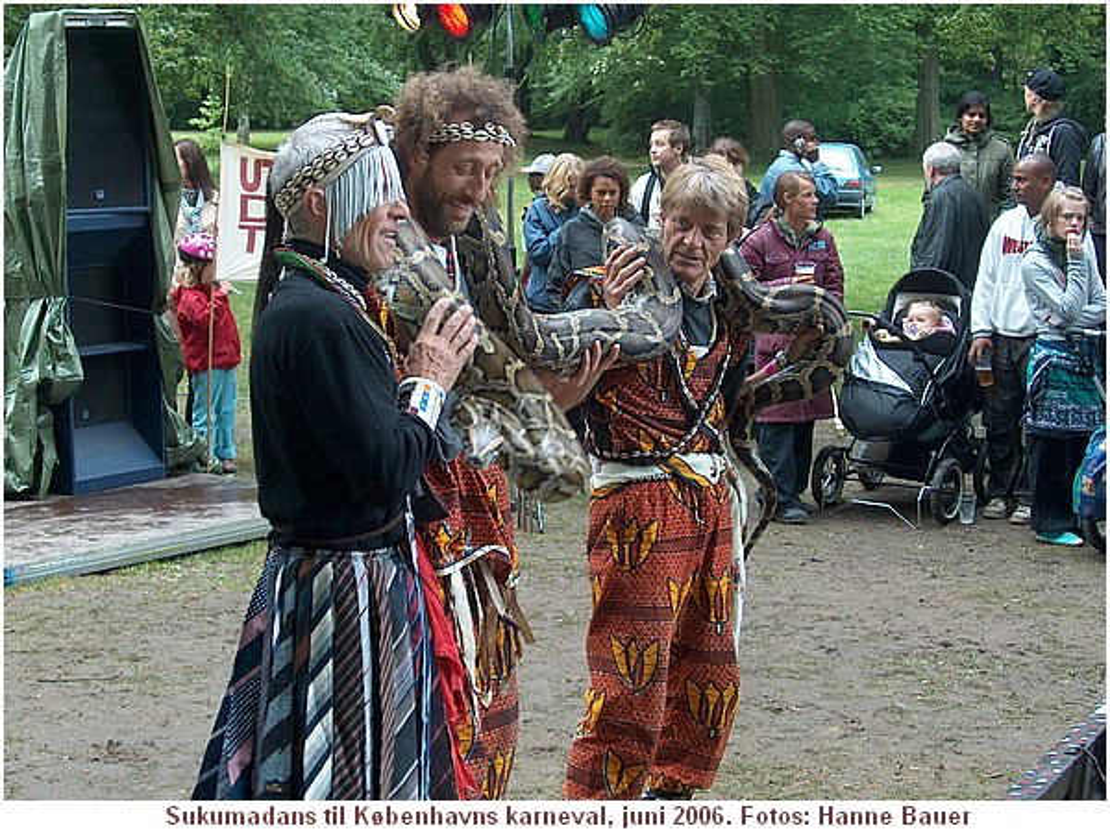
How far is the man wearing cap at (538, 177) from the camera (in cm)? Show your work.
Edges: (549, 153), (532, 195)
True size ≈ 36.5 cm
Size in pixels = √((549 - 532)² + (195 - 153)²) = 45 px
Focal length ≈ 1630 px
Distance from the camera = focal length · true size / size in pixels = 1630 · 36.5 / 45 = 1322.1 cm
